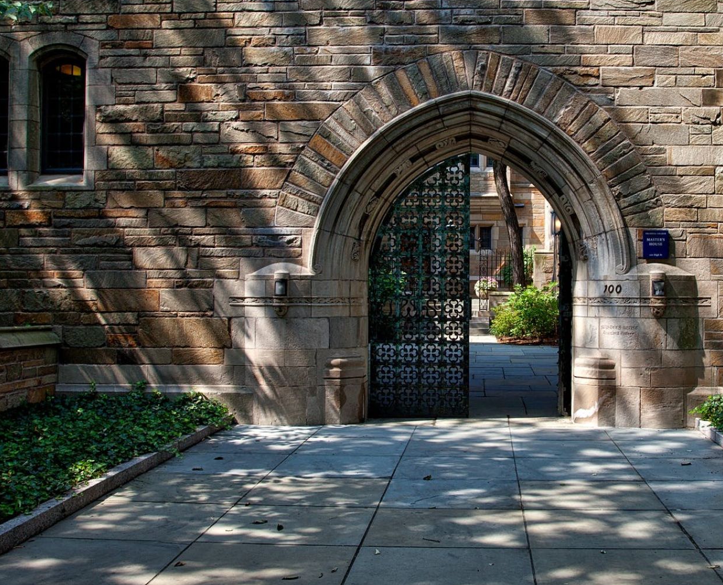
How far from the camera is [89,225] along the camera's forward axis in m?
8.82

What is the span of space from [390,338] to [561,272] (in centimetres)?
211

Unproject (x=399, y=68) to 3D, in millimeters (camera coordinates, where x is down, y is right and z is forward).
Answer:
(-2330, 395, 8572)

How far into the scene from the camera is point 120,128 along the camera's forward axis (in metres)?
8.79

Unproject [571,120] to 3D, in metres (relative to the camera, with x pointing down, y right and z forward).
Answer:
(-1.76, 2.14, 8.50)

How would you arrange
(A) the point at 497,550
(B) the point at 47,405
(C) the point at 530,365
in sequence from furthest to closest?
1. (C) the point at 530,365
2. (B) the point at 47,405
3. (A) the point at 497,550

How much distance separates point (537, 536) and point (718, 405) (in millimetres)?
4076

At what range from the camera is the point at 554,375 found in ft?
43.8

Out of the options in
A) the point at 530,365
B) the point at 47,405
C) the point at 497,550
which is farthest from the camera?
the point at 530,365

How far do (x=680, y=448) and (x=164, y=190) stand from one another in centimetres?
559

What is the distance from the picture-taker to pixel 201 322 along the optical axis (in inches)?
345

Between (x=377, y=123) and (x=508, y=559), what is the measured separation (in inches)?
198

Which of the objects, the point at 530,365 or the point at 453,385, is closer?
the point at 453,385

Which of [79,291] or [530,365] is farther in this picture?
[530,365]

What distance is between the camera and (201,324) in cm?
878

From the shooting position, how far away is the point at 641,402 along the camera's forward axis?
853 cm

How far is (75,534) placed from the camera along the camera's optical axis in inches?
203

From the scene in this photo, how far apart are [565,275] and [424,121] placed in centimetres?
252

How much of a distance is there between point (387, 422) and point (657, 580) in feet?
16.3

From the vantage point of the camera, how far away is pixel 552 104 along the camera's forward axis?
851 centimetres

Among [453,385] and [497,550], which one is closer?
[497,550]

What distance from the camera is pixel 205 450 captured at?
7.48 m

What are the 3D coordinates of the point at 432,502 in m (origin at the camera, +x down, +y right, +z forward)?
(1.44, 0.49, 5.91)
